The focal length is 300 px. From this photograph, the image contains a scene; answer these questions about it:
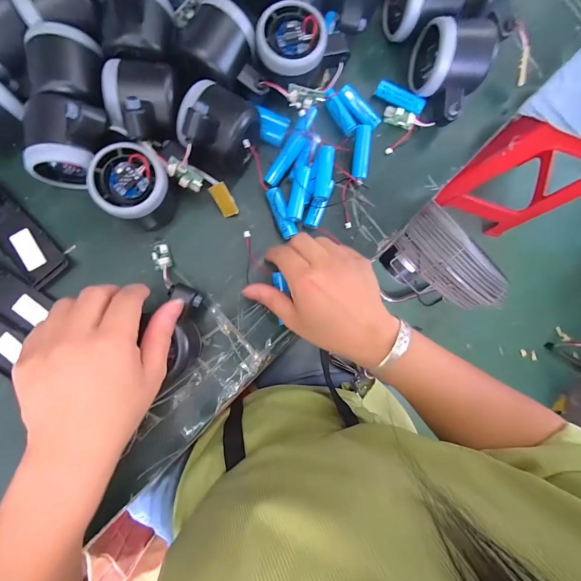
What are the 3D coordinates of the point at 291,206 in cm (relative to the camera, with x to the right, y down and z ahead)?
(-0.2, -7.7, 27.9)

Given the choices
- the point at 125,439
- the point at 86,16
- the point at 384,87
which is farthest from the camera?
the point at 384,87

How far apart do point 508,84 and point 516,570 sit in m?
0.405

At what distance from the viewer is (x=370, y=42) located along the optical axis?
0.327 m

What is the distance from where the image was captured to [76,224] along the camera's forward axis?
27.0 centimetres

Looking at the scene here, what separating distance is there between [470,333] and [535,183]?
21.54 inches

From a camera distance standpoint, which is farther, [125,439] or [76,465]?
[125,439]

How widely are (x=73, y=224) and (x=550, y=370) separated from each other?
4.798 ft

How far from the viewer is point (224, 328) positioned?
0.925 ft

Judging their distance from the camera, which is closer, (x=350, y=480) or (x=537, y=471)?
(x=350, y=480)

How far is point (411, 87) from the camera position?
31.9cm

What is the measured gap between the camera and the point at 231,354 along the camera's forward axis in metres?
0.282

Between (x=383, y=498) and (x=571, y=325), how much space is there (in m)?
1.669

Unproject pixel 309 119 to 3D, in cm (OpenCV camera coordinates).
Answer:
(1.6, -16.3, 29.5)

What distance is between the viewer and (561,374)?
113.6cm

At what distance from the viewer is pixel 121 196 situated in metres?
0.232

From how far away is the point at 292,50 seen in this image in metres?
0.261

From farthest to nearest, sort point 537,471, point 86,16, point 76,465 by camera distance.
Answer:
point 86,16 > point 537,471 > point 76,465

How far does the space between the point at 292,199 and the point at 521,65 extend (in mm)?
268

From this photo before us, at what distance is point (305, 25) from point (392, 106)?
11.1cm

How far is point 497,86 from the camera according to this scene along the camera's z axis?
33.5cm

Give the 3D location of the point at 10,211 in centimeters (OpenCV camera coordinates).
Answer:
(-25.6, -7.1, 25.7)

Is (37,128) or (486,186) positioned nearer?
(37,128)
